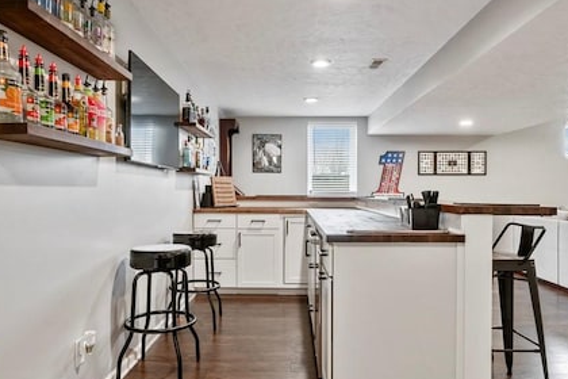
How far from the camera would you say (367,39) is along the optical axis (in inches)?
128

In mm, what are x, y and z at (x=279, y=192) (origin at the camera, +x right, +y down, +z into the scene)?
(-71, 53, 6774)

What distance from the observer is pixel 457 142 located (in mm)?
6976

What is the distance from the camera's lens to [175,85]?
3.72 m

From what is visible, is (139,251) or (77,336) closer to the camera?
(77,336)

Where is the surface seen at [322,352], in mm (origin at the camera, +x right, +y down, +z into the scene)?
(204, 861, 2341)

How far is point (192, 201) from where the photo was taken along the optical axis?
448cm

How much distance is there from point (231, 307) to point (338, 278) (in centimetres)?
232

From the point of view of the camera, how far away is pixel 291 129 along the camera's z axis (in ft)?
22.1

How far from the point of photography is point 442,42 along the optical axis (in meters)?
3.32

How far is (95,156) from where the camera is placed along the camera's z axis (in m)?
2.16

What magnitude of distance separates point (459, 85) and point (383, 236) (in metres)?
2.20

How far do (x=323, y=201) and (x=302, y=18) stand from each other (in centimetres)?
326

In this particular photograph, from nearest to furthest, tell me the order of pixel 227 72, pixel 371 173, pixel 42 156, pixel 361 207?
pixel 42 156 → pixel 227 72 → pixel 361 207 → pixel 371 173

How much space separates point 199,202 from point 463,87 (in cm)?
279

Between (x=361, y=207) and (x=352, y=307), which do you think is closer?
(x=352, y=307)

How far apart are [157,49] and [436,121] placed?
3.62 meters

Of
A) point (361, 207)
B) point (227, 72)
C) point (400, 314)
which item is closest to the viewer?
point (400, 314)

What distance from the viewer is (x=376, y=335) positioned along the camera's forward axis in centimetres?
201

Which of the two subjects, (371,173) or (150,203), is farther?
(371,173)

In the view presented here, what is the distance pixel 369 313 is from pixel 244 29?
2.08 meters

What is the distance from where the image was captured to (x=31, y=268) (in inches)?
64.9

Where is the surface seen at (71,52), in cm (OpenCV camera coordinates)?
(-85, -54, 176)
